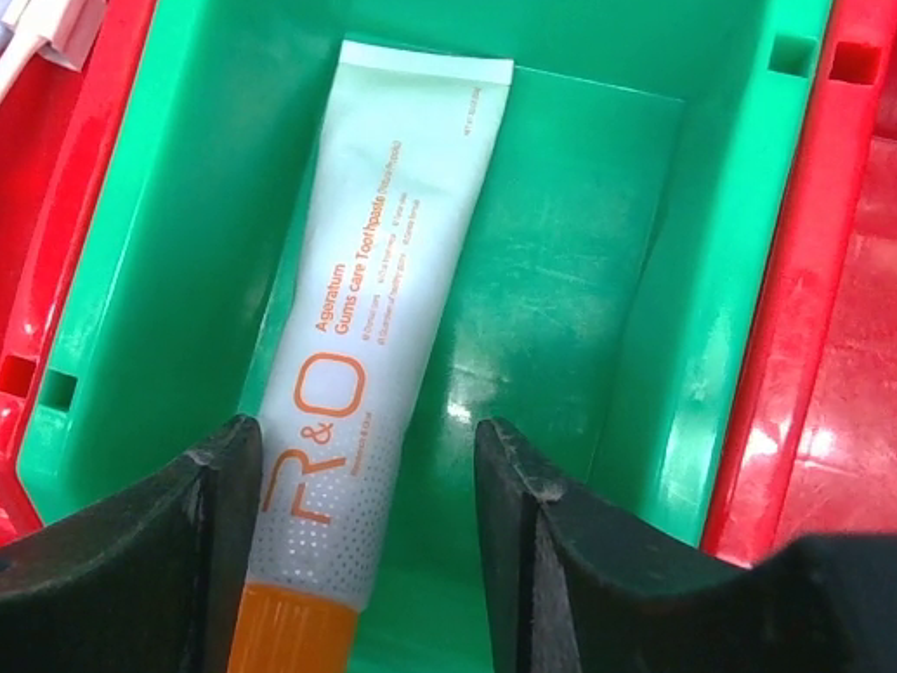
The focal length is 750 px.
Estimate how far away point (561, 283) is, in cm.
20.0
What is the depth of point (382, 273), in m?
0.175
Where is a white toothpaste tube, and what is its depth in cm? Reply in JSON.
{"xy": [415, 108], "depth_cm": 19.8}
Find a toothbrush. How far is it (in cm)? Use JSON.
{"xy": [58, 7], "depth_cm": 20.7}
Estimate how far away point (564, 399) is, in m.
0.197
